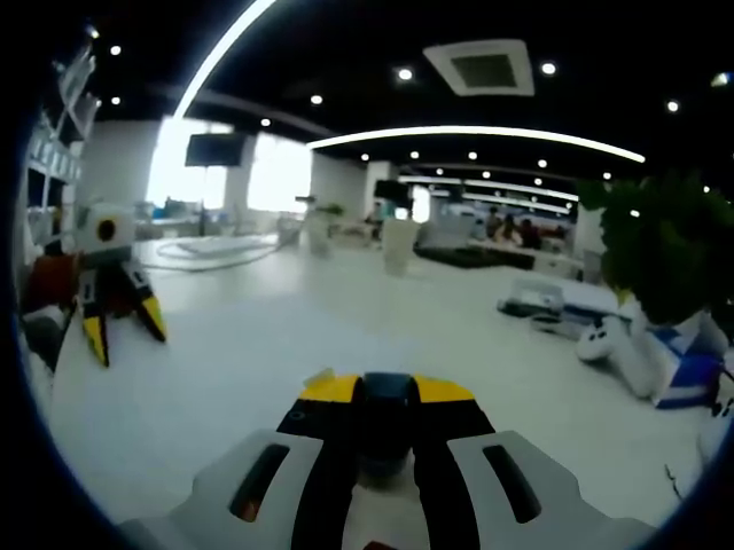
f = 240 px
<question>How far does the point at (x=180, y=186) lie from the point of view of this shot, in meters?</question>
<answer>Roughly 2.958 m.</answer>
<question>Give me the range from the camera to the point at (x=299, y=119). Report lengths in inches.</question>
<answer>Roughly 161.5 in.</answer>
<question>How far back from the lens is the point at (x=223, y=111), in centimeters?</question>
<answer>Roughly 323.8 cm.</answer>
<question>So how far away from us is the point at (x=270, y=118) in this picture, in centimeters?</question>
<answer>Roughly 380.7 cm.</answer>
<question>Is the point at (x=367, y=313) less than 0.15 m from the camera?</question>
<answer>No.</answer>
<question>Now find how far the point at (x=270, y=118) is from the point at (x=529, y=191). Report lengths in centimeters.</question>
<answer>Roughly 596.3 cm.</answer>
